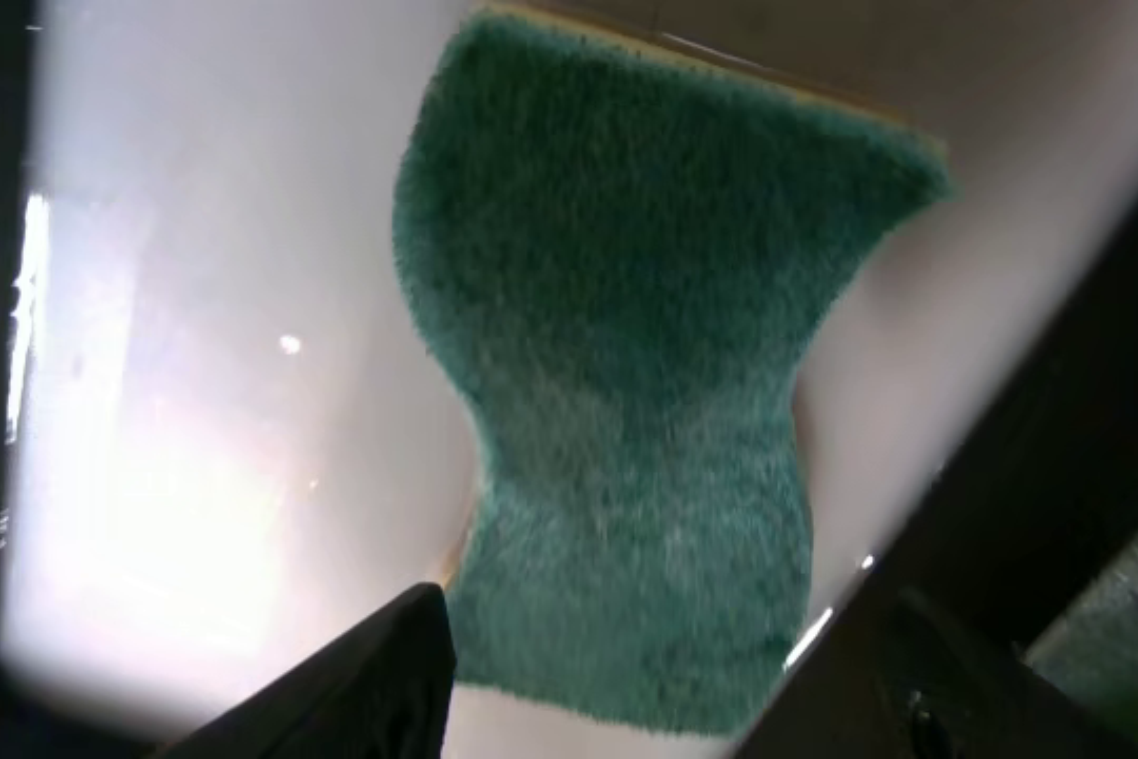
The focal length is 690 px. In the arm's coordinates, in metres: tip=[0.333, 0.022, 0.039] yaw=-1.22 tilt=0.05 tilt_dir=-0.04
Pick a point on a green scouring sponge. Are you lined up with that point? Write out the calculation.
Green scouring sponge: at (650, 203)
Going straight down, the gripper lands at: (660, 546)
Offset right in the picture ≈ -0.001 m
Offset up in the picture ≈ 0.055 m
Picture right, in the arm's axes = (cos(yaw), sin(yaw)) = (cos(-1.22), sin(-1.22)) = (0.344, -0.939)
Picture up, in the arm's axes = (-sin(yaw), cos(yaw)) = (0.939, 0.344)
Move = offset right × picture right + offset up × picture up = -0.001 × (0.344, -0.939) + 0.055 × (0.939, 0.344) = (0.051, 0.020) m
Goal = tip + move = (0.333, 0.022) + (0.051, 0.020) = (0.384, 0.042) m
Distance to move = √(0.051² + 0.020²) = 0.055 m
Lined up (within 0.02 m)? 0.055 ≥ 0.02, so no
